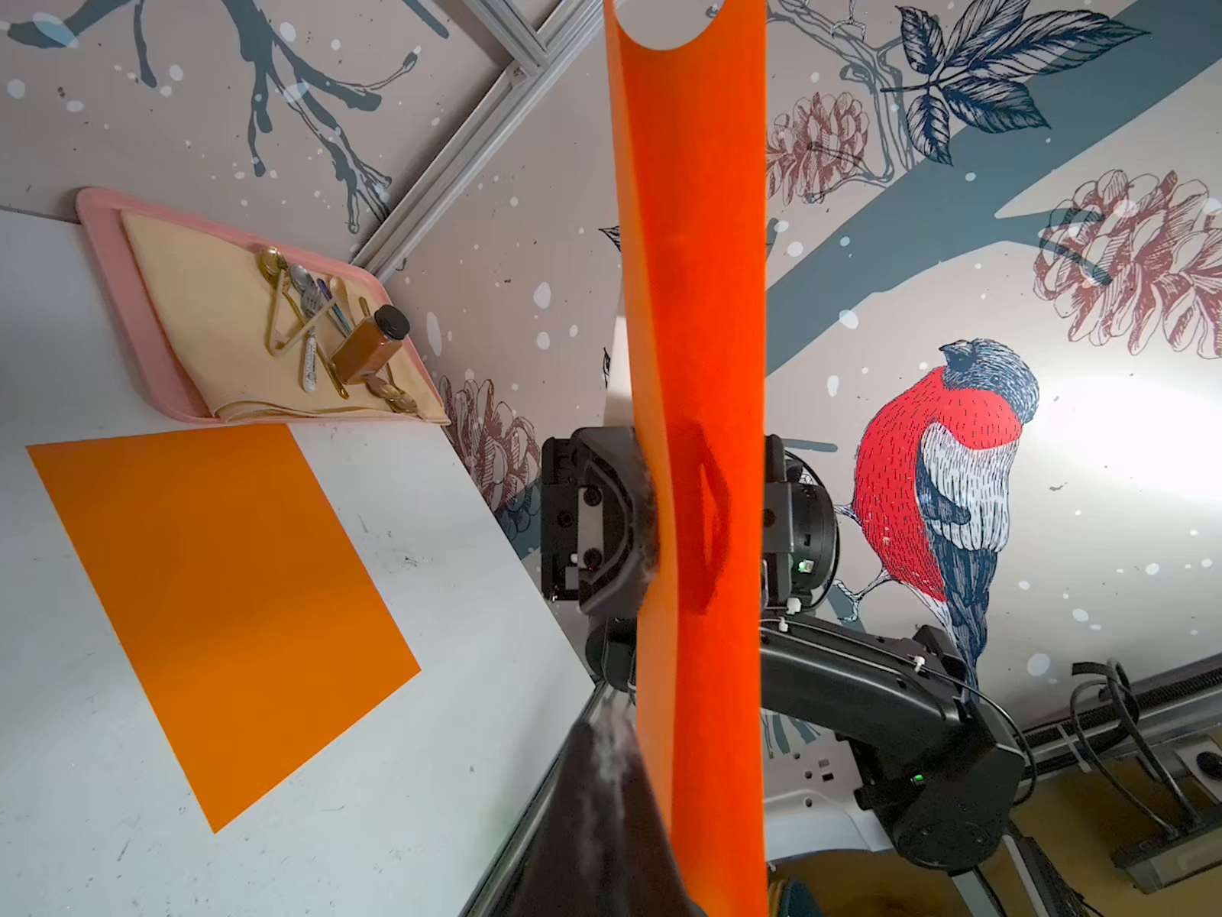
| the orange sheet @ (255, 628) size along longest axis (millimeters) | 291 |
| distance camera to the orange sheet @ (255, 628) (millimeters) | 433 |
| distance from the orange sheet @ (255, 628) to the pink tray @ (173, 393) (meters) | 0.224 |
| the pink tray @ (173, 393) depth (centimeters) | 48.0 |
